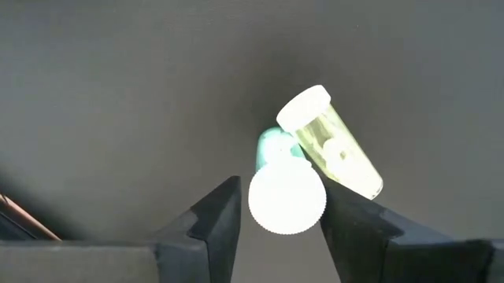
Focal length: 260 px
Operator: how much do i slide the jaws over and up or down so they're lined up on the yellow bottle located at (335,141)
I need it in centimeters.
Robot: 3 centimetres right, 1 centimetre up
